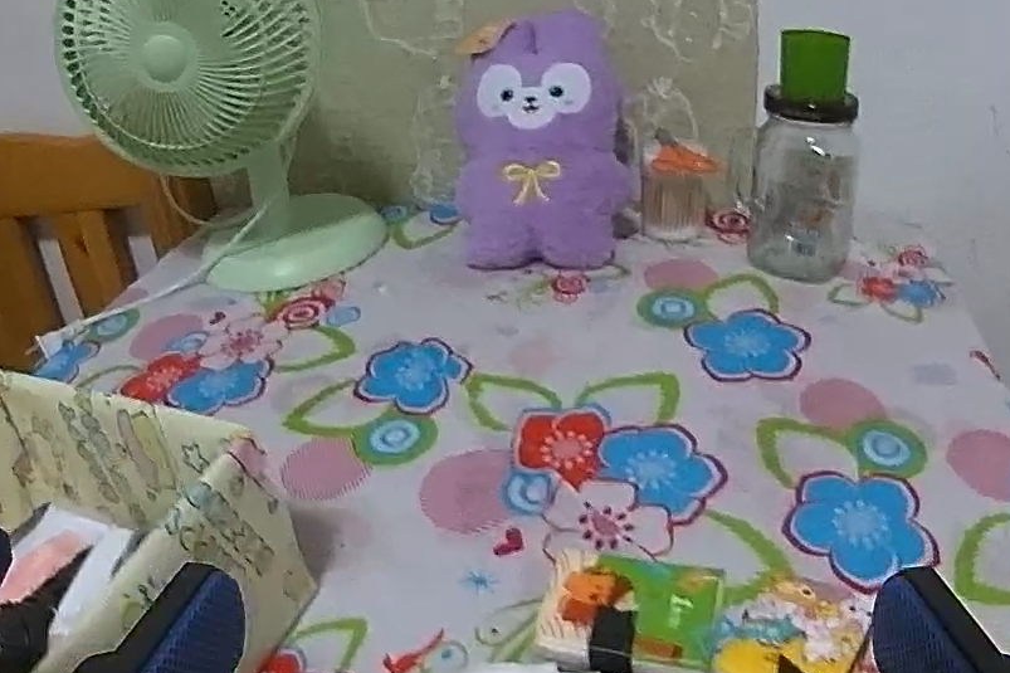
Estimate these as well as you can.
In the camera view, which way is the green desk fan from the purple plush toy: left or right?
left
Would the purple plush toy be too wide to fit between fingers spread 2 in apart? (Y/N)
Y
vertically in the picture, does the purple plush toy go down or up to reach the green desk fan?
up
